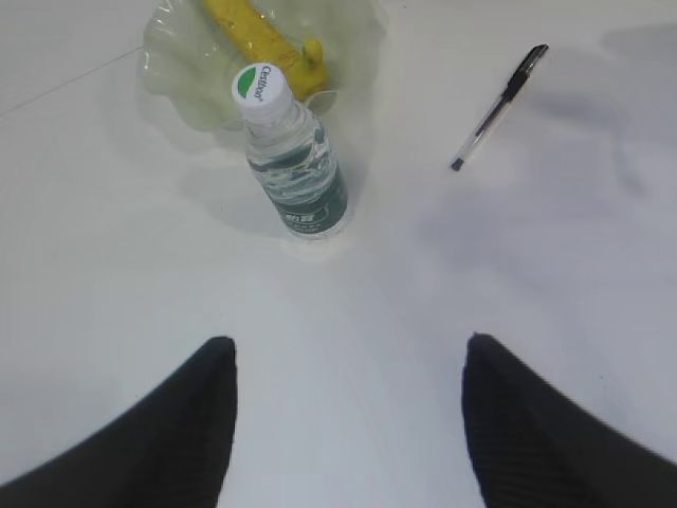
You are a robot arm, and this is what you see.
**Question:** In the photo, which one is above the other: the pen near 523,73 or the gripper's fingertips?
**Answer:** the pen near 523,73

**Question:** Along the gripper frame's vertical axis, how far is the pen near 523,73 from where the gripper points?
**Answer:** up 4.0 cm

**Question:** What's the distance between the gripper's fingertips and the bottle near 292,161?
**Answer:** 23.2 cm

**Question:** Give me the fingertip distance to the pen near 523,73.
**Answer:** 43.1 cm

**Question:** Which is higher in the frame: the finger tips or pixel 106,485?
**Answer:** the finger tips

